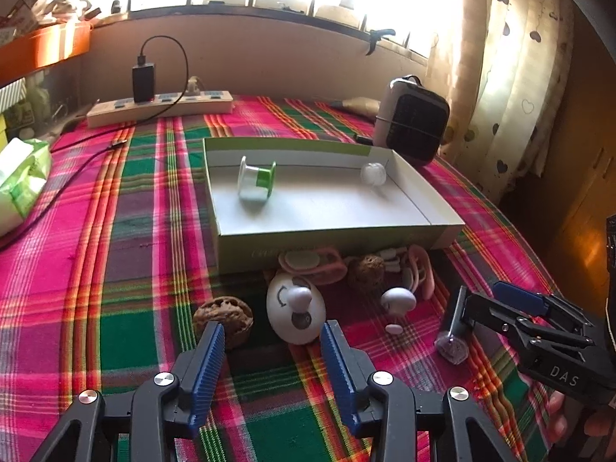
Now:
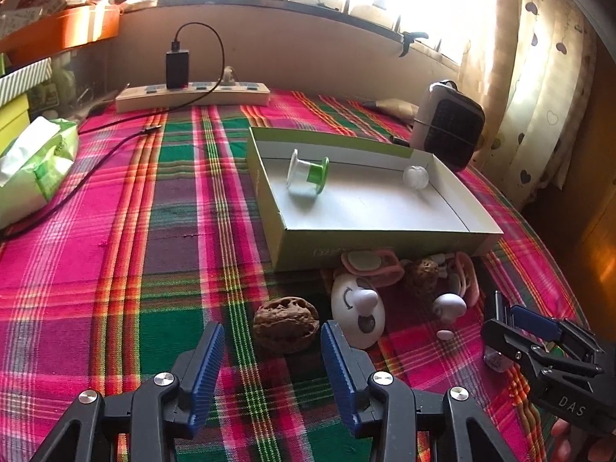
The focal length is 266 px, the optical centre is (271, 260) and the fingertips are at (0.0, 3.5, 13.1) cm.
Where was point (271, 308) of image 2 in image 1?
[206, 307]
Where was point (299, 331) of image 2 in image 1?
[232, 328]
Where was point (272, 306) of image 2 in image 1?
[207, 305]
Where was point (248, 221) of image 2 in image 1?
[198, 229]
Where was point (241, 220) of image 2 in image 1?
[192, 228]
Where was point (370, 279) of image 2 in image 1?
[311, 277]
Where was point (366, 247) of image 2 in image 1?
[307, 246]
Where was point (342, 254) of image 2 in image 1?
[279, 255]
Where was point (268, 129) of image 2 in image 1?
[224, 138]
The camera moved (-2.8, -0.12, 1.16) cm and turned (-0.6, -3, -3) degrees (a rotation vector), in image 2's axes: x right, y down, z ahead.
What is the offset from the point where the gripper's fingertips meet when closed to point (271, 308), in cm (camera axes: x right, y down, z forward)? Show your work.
In image 1: (206, 307)
Lens distortion: small
With the camera's turn undone = (206, 307) rotated by (0.6, 3, 3) degrees = (218, 301)
Disparity in x = 218 - 271 = -53 px
Pixels from centre = 218 - 271 = -53 px
Depth = (focal length * move right - pixels from centre * move ahead) / disparity = (266 * (-2.8) - (-53) * 1.16) / (-53) = (-744.8 - (-61.48)) / (-53) = -683.32 / (-53) = 12.9 cm
Right of the camera = (x - centre x) * depth / focal length = (271 - 271) * 12.9 / 266 = 0.0 cm
Down from the camera = (y - centre y) * depth / focal length = (308 - 260) * 12.9 / 266 = 2.3 cm
Offset = (right, down, depth) - fingertips = (0.0, 2.3, 12.9) - (0.0, 3.5, 13.1) = (0.0, -1.2, -0.2) cm
Between the fingers? maybe
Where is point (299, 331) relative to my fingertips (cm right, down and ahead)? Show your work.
In image 1: (232, 328)
Lens distortion: small
With the camera's turn undone = (232, 328) rotated by (0.6, 3, 3) degrees = (243, 323)
Disparity in x = 243 - 299 = -56 px
Pixels from centre = 243 - 271 = -28 px
Depth = (focal length * move right - pixels from centre * move ahead) / disparity = (266 * (-2.8) - (-28) * 1.16) / (-56) = (-744.8 - (-32.48)) / (-56) = -712.32 / (-56) = 12.7 cm
Right of the camera = (x - centre x) * depth / focal length = (299 - 271) * 12.7 / 266 = 1.3 cm
Down from the camera = (y - centre y) * depth / focal length = (331 - 260) * 12.7 / 266 = 3.4 cm
Offset = (right, down, depth) - fingertips = (1.3, 3.4, 12.7) - (0.0, 3.5, 13.1) = (1.3, -0.1, -0.4) cm
Between the fingers? yes
